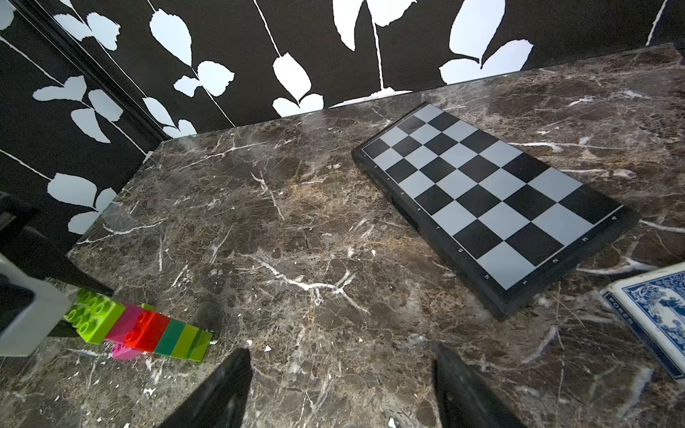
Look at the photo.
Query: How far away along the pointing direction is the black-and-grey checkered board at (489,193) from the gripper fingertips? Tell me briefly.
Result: Something like 18.6 cm.
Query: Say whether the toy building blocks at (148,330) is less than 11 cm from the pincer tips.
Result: No
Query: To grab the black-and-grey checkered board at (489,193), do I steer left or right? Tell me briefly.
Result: Right, I think.
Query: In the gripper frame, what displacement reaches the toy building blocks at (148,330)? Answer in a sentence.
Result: Go 18.7 cm to the left, 10.5 cm down and 9.9 cm forward.
